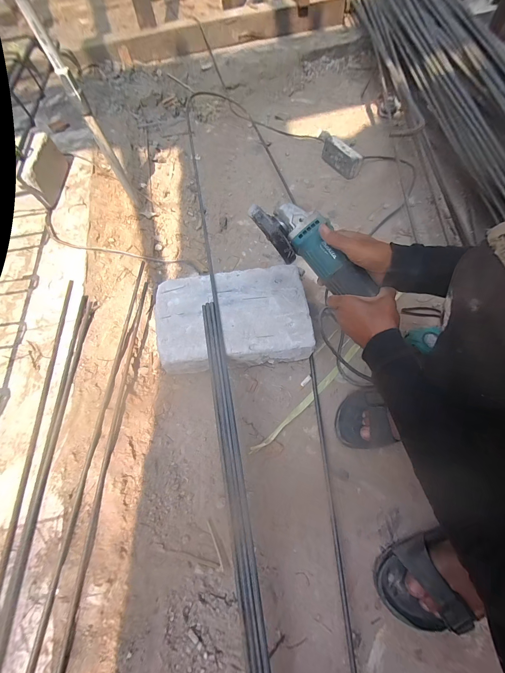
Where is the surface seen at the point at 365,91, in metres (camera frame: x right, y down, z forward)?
(0.404, -0.877, 0.959)

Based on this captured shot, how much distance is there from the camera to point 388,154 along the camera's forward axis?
2.720 ft

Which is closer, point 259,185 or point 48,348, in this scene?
point 48,348

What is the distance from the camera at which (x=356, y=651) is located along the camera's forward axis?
409 mm

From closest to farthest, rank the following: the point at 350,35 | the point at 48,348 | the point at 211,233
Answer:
the point at 48,348, the point at 211,233, the point at 350,35

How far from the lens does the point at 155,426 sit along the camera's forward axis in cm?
56.4

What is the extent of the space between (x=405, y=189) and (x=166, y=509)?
98.0 centimetres

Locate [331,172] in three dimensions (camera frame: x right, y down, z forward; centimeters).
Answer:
(24.7, -51.2, 83.4)

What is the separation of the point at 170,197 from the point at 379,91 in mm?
830

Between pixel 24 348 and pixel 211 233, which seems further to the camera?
pixel 211 233

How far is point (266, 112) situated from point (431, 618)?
1413mm

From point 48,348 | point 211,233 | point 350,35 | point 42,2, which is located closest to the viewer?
point 48,348

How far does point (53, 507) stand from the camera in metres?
0.47

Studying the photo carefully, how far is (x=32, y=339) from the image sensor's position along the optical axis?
1.999 ft

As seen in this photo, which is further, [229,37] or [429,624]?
[229,37]

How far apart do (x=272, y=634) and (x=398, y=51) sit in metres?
1.50

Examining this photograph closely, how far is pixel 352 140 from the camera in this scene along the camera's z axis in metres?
0.88

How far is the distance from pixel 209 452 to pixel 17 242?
773mm

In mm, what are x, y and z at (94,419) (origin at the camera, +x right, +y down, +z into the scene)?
(-314, 165, 532)

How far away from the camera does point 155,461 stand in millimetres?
527

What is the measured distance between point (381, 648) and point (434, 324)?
0.59 meters

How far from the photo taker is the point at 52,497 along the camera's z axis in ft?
1.56

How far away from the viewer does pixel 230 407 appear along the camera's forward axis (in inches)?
19.40
